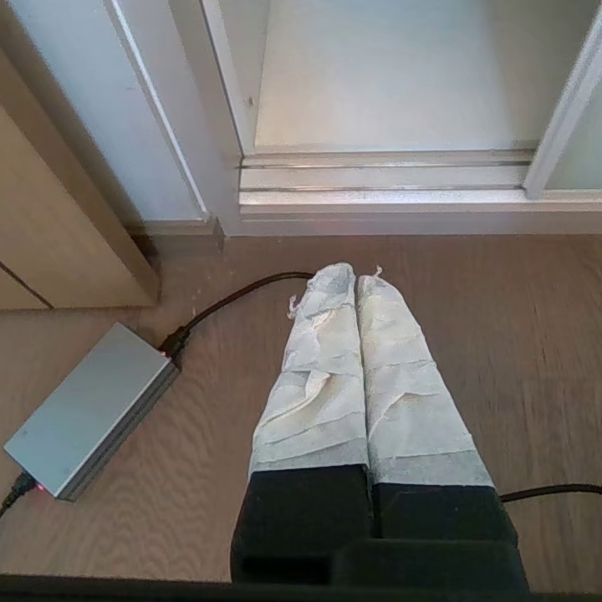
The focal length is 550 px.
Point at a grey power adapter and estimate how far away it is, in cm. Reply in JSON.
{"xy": [68, 437], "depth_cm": 66.1}
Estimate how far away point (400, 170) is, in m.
0.782
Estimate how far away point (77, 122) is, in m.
0.593
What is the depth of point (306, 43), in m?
0.892
